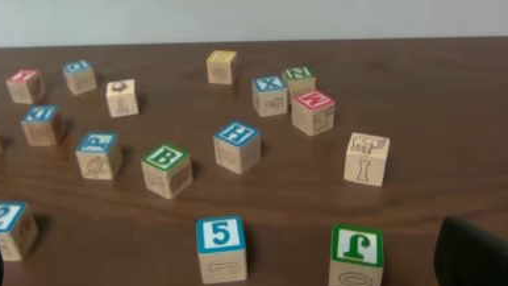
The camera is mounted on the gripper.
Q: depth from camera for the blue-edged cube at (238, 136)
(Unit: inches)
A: 14.6
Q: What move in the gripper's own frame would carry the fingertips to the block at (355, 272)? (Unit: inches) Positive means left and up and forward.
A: [-3.4, -4.9, 4.7]
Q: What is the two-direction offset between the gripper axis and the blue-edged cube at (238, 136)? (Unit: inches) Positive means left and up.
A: [-0.9, -4.1]
